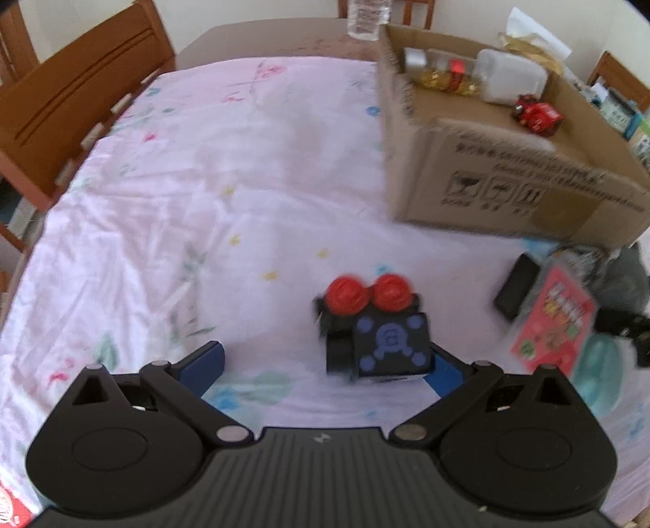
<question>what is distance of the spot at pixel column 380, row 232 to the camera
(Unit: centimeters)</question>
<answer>Roughly 18.6 centimeters.</answer>
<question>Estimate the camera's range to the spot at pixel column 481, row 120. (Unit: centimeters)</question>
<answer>It's roughly 24.3 centimeters from the lens.</answer>
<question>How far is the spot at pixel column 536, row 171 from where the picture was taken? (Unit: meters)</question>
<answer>Depth: 0.132 meters.</answer>
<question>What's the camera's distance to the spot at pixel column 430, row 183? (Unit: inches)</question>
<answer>Roughly 6.0 inches.</answer>
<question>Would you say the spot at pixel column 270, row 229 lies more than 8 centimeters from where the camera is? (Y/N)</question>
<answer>Y</answer>
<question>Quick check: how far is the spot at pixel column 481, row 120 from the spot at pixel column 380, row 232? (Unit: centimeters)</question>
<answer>Roughly 18.5 centimeters.</answer>
